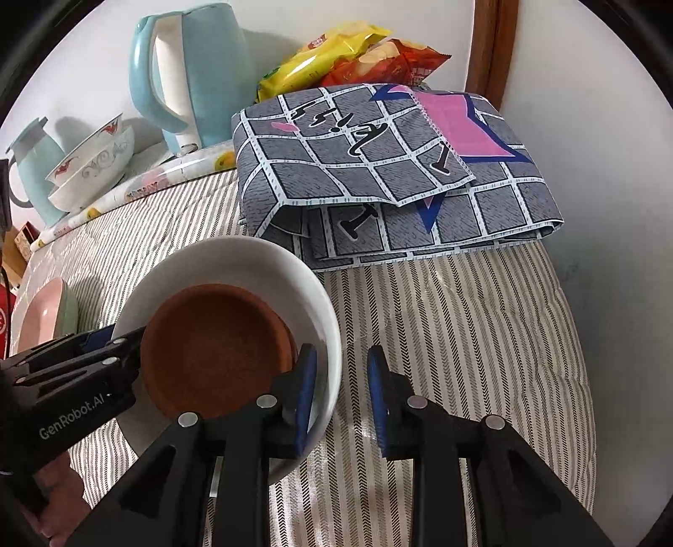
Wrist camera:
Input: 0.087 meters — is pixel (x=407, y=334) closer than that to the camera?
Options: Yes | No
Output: No
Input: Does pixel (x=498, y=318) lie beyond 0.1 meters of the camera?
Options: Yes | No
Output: Yes
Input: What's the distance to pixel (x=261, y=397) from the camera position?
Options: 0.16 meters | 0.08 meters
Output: 0.08 meters
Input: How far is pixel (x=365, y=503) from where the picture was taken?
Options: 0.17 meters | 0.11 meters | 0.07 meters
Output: 0.11 meters
